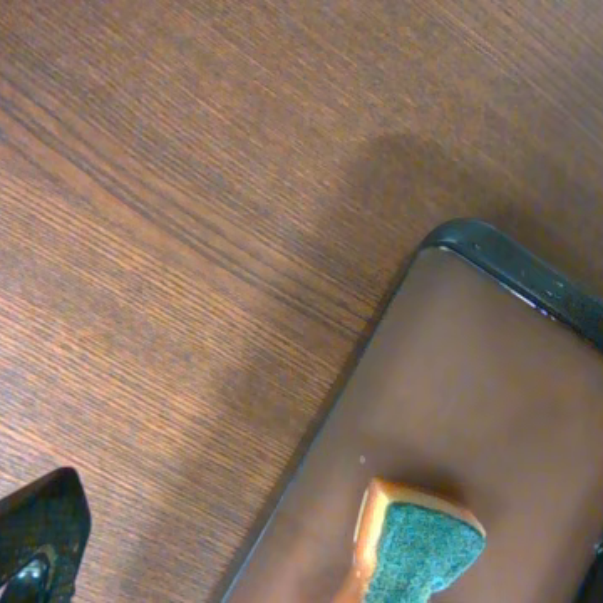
1. How should I move — left/right, up/down — so the gripper aims at the blue-green sponge? (Unit: inches) A rough figure will do. Say it as you would aloud.
One inch to the right, five inches down.
2. Distance the end effector must still advance to draw level with the blue-green sponge? (Unit: inches) A rough figure will do. Say it as you would aloud.
Four inches.
